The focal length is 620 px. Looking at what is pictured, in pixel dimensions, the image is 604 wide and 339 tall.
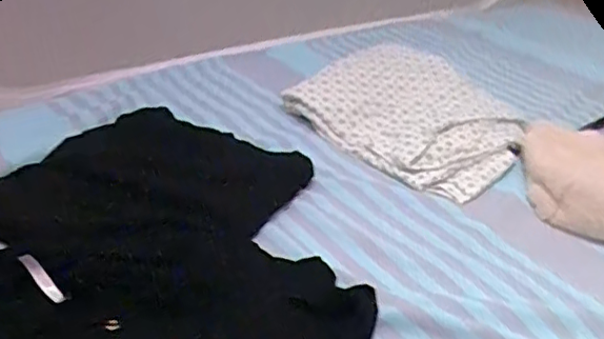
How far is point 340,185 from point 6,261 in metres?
0.395

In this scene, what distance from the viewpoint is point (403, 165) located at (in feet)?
2.673

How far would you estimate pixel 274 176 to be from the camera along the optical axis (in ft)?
2.635

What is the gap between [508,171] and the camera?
85.5cm

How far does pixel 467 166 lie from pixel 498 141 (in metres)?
0.085

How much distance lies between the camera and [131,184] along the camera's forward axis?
70.7cm

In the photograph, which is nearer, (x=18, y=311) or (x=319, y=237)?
(x=18, y=311)

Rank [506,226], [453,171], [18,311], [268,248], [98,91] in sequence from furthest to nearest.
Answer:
[98,91]
[453,171]
[506,226]
[268,248]
[18,311]

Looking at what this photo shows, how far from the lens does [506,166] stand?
33.89 inches

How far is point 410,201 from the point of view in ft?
2.547

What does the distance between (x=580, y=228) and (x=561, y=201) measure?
0.128 feet

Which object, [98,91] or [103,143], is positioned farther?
[98,91]

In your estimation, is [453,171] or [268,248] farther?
[453,171]

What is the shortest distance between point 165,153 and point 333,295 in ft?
0.998

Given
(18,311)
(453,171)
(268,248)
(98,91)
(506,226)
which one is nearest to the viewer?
(18,311)

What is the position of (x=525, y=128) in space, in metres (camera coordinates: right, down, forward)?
(0.341, -0.062, 0.943)

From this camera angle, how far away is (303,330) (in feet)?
1.891

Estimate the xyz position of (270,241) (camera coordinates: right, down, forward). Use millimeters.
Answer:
(-33, 77, 663)

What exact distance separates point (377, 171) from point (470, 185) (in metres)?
0.123

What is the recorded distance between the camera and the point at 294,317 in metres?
0.576

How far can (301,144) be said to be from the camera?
0.863 metres

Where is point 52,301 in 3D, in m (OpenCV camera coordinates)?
(-0.228, 0.120, 0.563)

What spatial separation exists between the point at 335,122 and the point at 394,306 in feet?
1.259
